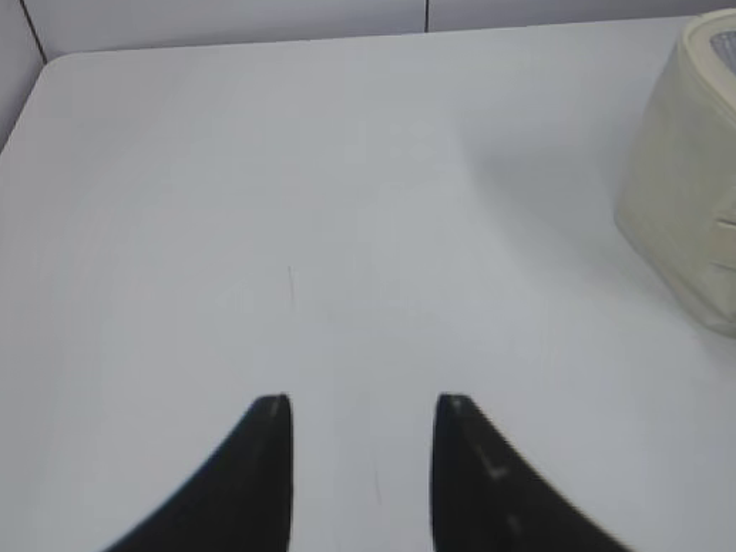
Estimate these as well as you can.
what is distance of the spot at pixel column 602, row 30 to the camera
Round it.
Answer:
27in
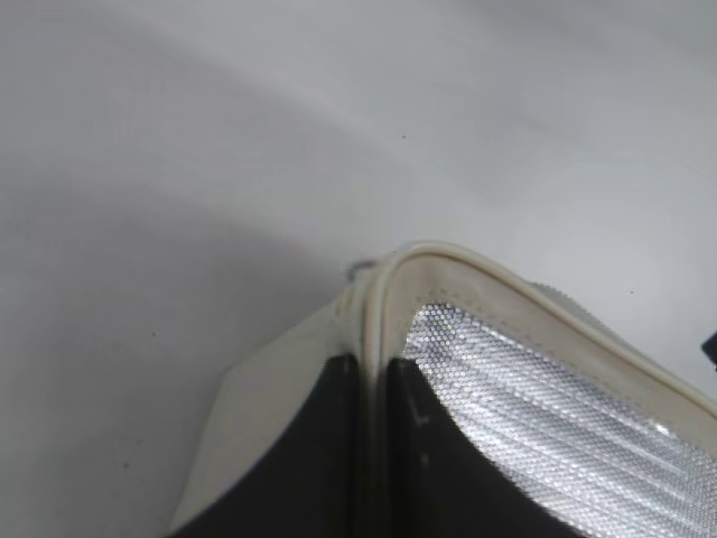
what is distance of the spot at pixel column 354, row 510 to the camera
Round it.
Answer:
4in
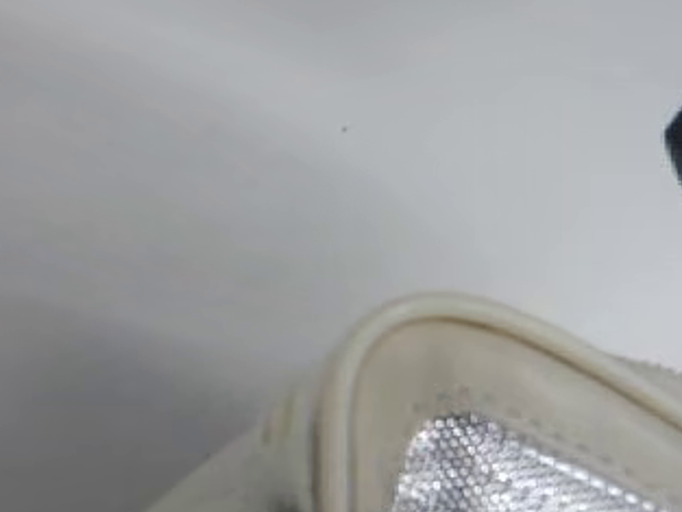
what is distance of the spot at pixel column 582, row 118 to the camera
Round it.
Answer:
14in
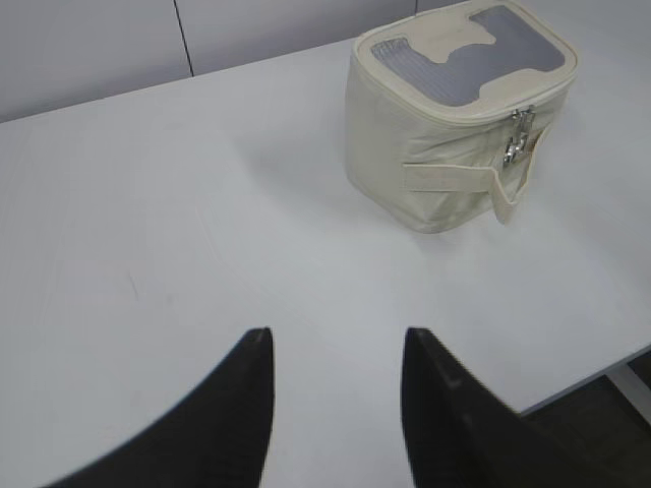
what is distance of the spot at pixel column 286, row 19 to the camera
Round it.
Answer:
29in
